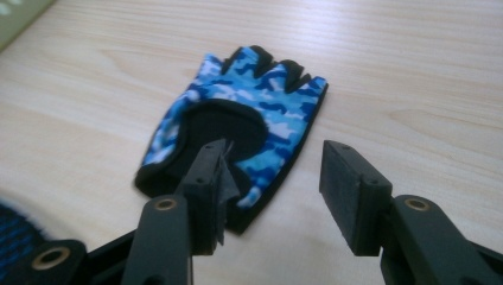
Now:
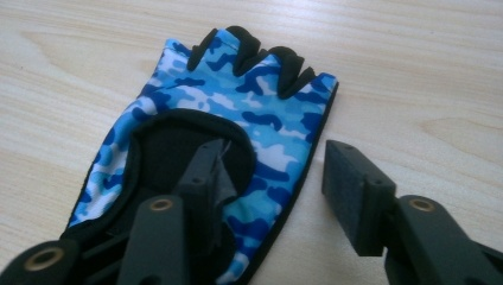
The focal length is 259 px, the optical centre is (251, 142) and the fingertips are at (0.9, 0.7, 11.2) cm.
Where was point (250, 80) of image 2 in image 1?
[265, 80]
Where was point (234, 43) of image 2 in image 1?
[254, 56]
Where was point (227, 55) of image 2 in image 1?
[249, 64]
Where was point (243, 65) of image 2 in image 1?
[260, 71]
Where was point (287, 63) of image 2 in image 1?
[292, 70]
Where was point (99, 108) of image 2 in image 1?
[155, 101]
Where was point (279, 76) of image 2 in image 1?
[285, 78]
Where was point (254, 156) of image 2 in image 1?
[266, 129]
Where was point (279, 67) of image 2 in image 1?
[286, 72]
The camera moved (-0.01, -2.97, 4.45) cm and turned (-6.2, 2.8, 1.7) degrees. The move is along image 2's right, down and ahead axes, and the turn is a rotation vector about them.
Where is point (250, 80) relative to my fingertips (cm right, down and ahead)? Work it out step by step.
Same point in image 1: (265, 80)
Lens distortion: small
Without the rotation = (265, 80) rotated by (6.2, -2.8, -1.7) degrees = (250, 49)
Parallax in y = 49 - 80 = -31 px
Pixels from centre = 49 - 142 = -93 px
Depth = (focal length · move down - pixels from centre · move ahead) / parallax = (259 · (-2.97) - (-93) · 4.45) / (-31) = (-769.23 - (-413.85)) / (-31) = -355.38 / (-31) = 11.5 cm
Right of the camera = (x - centre x) · depth / focal length = (250 - 251) · 11.5 / 259 = 0.0 cm
Down from the camera = (y - centre y) · depth / focal length = (80 - 142) · 11.5 / 259 = -2.8 cm
Offset = (right, down, depth) - fingertips = (0.0, -2.8, 11.5) - (0.9, 0.7, 11.2) = (-0.9, -3.5, 0.3) cm
Would closing now pinch that exact spot? no
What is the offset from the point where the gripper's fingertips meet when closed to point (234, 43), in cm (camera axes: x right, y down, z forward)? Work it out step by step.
Same point in image 1: (254, 56)
Lens distortion: small
Without the rotation = (254, 56) rotated by (6.2, -2.8, -1.7) degrees = (238, 24)
Parallax in y = 24 - 43 = -19 px
Pixels from centre = 24 - 142 = -118 px
Depth = (focal length · move down - pixels from centre · move ahead) / parallax = (259 · (-2.97) - (-118) · 4.45) / (-19) = (-769.23 - (-525.1)) / (-19) = -244.13 / (-19) = 12.8 cm
Right of the camera = (x - centre x) · depth / focal length = (234 - 251) · 12.8 / 259 = -0.8 cm
Down from the camera = (y - centre y) · depth / focal length = (43 - 142) · 12.8 / 259 = -4.9 cm
Offset = (right, down, depth) - fingertips = (-0.8, -4.9, 12.8) - (0.9, 0.7, 11.2) = (-1.7, -5.6, 1.6) cm
Would closing now pinch that exact spot? no
